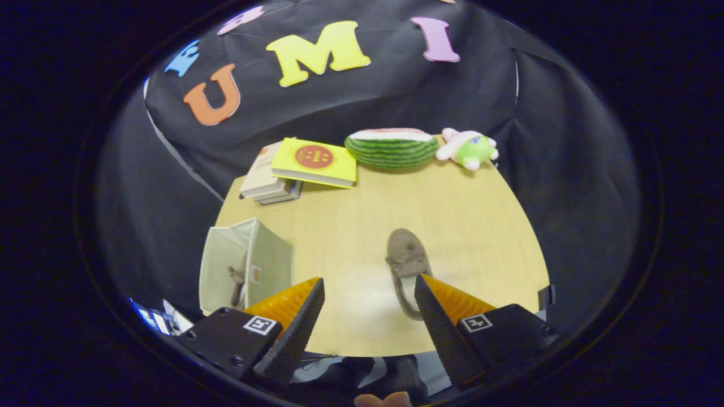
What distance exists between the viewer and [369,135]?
519mm

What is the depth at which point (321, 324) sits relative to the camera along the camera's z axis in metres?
0.319

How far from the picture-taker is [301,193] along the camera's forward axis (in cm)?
62.7

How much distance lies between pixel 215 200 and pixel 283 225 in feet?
2.489

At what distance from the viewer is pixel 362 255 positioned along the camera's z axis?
1.412ft

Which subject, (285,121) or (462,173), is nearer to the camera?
(462,173)

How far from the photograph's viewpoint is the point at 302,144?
1.878ft

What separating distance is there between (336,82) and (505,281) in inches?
34.73

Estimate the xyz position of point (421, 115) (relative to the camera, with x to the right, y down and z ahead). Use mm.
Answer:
(232, -446, 672)

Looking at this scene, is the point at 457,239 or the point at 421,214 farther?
the point at 421,214

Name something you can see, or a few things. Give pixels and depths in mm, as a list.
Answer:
- wooden table (452, 215): 456 mm
- yellow book (315, 161): 546 mm

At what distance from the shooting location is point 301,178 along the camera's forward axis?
521 mm

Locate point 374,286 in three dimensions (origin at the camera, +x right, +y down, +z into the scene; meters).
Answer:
(0.015, 0.208, 0.370)

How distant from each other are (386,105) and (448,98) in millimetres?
283

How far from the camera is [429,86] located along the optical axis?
0.544m

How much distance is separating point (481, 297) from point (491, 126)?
0.912 metres

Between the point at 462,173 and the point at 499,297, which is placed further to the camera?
the point at 462,173

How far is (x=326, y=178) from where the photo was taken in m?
0.533
